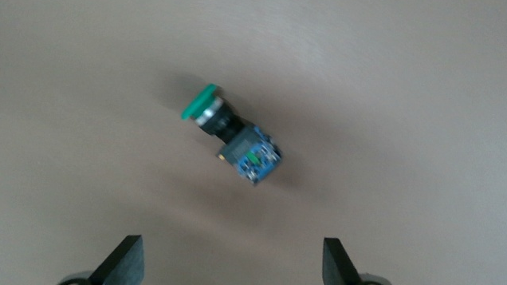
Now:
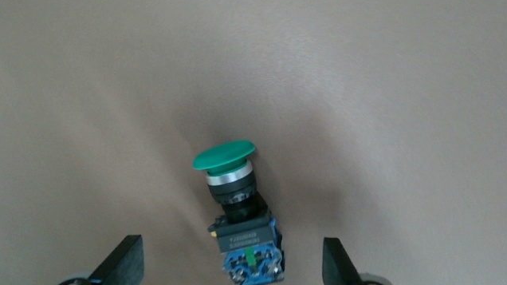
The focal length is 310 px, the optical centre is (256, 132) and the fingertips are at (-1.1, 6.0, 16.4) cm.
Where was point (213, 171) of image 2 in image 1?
[196, 115]
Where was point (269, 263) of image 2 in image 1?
[266, 154]
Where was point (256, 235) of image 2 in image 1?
[247, 141]
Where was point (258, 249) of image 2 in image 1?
[254, 149]
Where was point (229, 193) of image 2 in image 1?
[215, 124]
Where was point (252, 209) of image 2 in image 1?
[237, 127]
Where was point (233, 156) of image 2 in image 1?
[204, 97]
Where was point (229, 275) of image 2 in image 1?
[246, 178]
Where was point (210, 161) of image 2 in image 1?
[192, 109]
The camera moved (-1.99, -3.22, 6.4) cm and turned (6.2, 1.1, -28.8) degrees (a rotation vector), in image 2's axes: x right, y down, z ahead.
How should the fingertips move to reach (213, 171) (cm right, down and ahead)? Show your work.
Match in image 1: (196, 115)
Lens distortion: small
With the camera's turn undone = (196, 115) rotated by (-6.2, -1.1, 28.8) degrees = (198, 119)
Disparity in y = 119 - 171 = -52 px
Pixels from centre = 119 - 132 = -13 px
Depth = (focal length · move down - pixels from centre · move ahead) / disparity = (310 · (-3.22) - (-13) · 6.4) / (-52) = (-998.2 - (-83.2)) / (-52) = -915 / (-52) = 17.6 cm
Right of the camera = (x - centre x) · depth / focal length = (213 - 256) · 17.6 / 310 = -2.4 cm
Down from the camera = (y - centre y) · depth / focal length = (171 - 132) · 17.6 / 310 = 2.2 cm
From the fingertips = (right, down, depth) - fingertips = (-2.4, 2.2, 17.6) - (-1.1, 6.0, 16.4) = (-1.3, -3.8, 1.2) cm
Would closing now pinch that exact spot? no
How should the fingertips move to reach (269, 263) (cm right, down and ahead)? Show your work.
Match in image 1: (266, 154)
Lens distortion: small
With the camera's turn undone = (266, 154) rotated by (-6.2, -1.1, 28.8) degrees = (240, 187)
Disparity in y = 187 - 263 = -76 px
Pixels from centre = 187 - 132 = 55 px
Depth = (focal length · move down - pixels from centre · move ahead) / disparity = (310 · (-3.22) - 55 · 6.4) / (-76) = (-998.2 - 352) / (-76) = -1350.2 / (-76) = 17.8 cm
Right of the camera = (x - centre x) · depth / focal length = (269 - 256) · 17.8 / 310 = 0.7 cm
Down from the camera = (y - centre y) · depth / focal length = (263 - 132) · 17.8 / 310 = 7.5 cm
From the fingertips = (right, down, depth) - fingertips = (0.7, 7.5, 17.8) - (-1.1, 6.0, 16.4) = (1.8, 1.5, 1.4) cm
Would closing now pinch that exact spot? maybe
